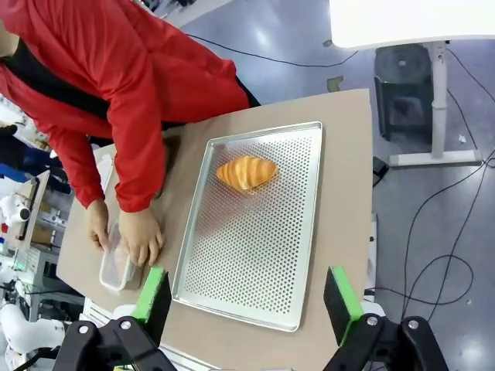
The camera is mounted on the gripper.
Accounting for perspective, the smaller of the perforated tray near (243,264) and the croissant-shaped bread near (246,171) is the croissant-shaped bread.
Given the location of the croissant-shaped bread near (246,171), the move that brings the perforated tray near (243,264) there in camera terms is 0.2 inches right, 7.2 inches up and 1.1 inches forward.
